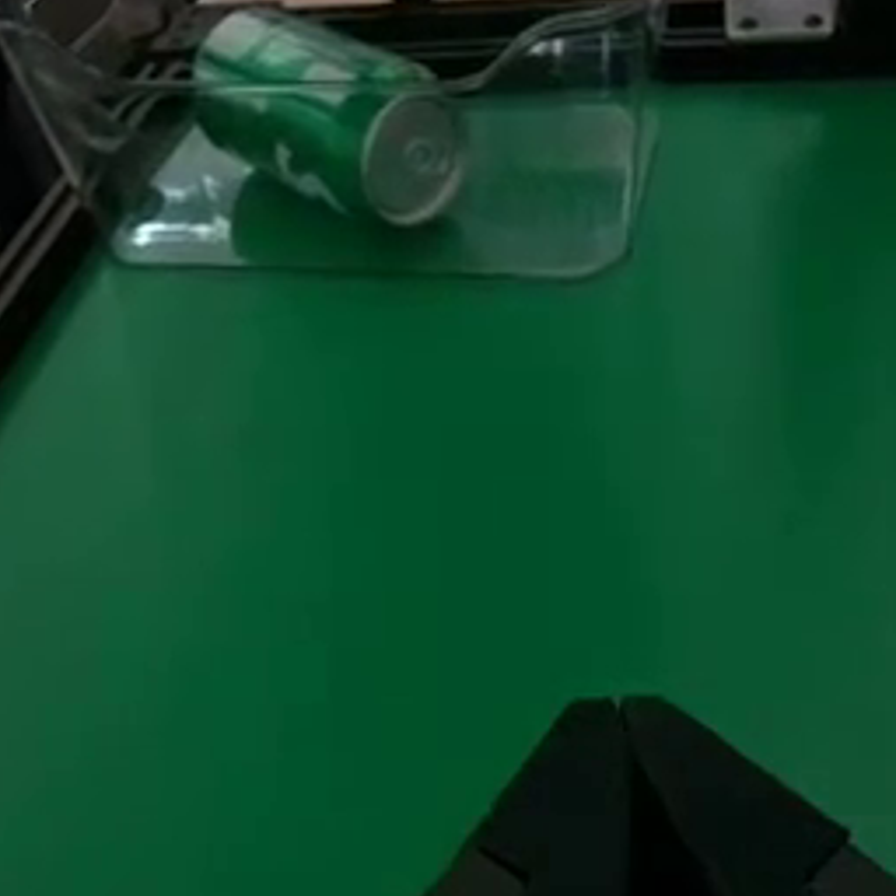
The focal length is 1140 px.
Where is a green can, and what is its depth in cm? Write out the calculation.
Position in the image: (358, 134)
Opposite edges: (192, 65), (463, 170)
Size in pixels = √((463 - 192)² + (170 - 65)²) = 291 px
Real size ≈ 12.3 cm
Depth = focal length · real size / size in pixels = 1140 · 12.3 / 291 = 48.2 cm
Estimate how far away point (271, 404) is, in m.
0.42
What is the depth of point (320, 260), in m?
0.48
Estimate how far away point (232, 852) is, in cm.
29.3
